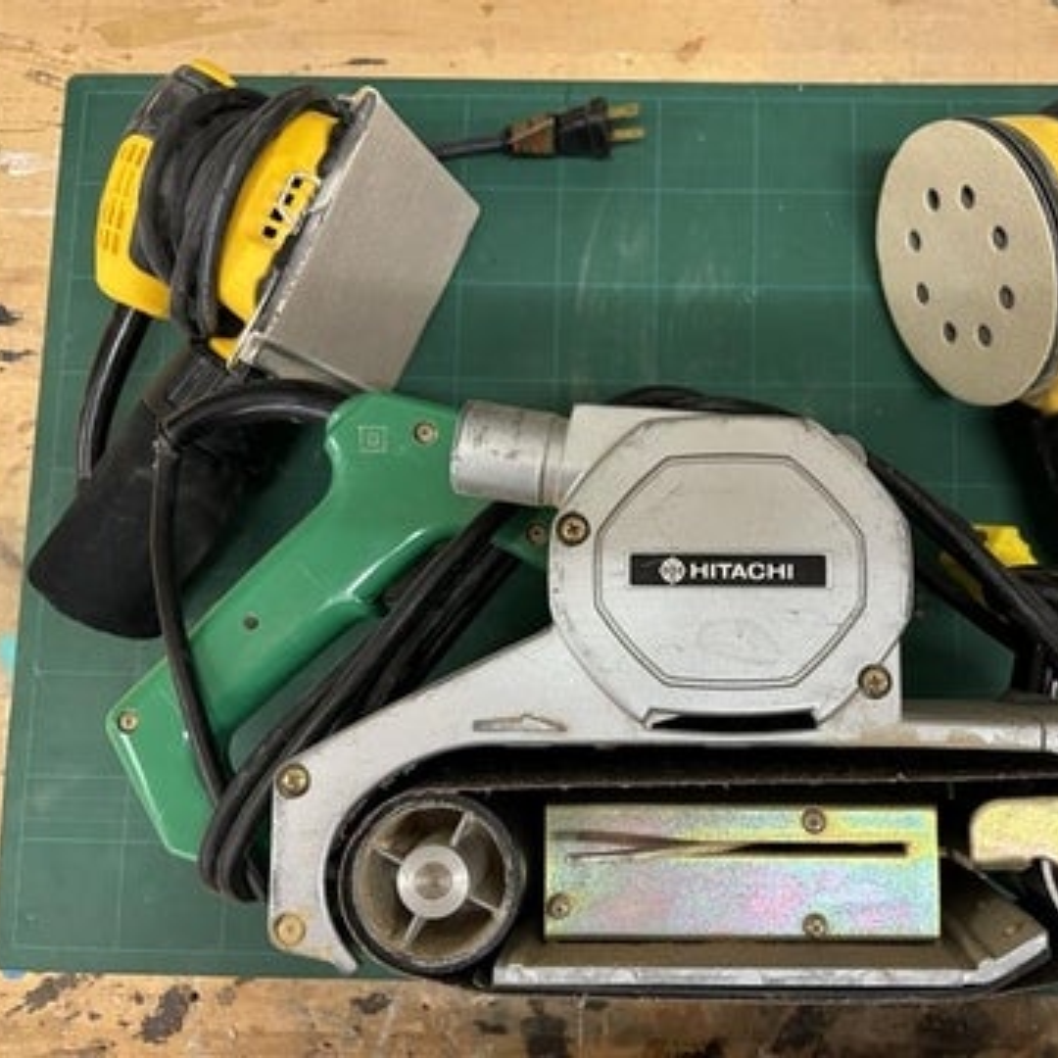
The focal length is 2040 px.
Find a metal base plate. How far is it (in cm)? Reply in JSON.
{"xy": [797, 965], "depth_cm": 75.4}
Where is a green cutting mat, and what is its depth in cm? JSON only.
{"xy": [603, 324], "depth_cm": 101.6}
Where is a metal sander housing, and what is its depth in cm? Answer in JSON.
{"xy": [727, 759], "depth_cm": 79.1}
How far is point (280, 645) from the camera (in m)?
0.894
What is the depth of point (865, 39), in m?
1.045
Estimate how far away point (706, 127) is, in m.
1.033
